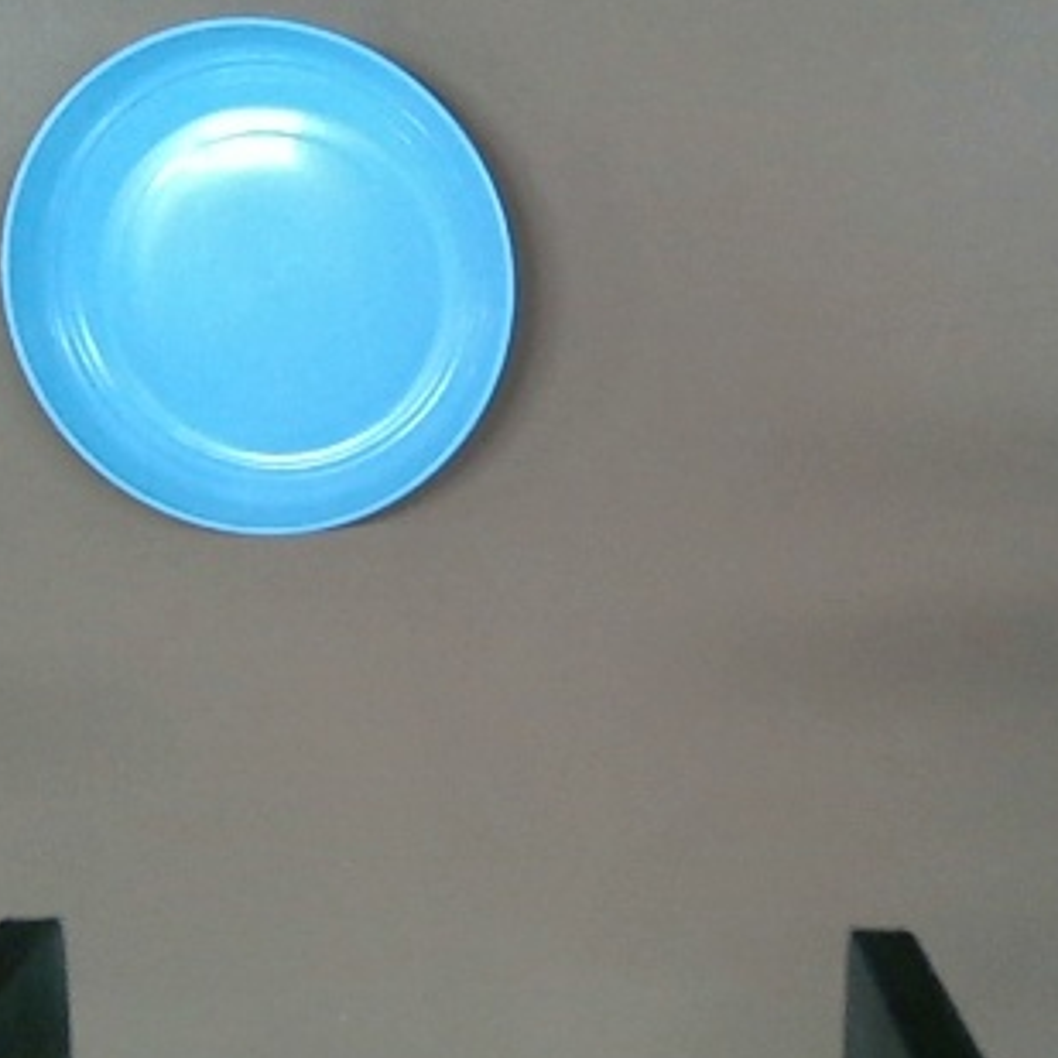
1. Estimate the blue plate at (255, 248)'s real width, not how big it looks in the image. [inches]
7.8
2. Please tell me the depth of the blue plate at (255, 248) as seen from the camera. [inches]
20.7
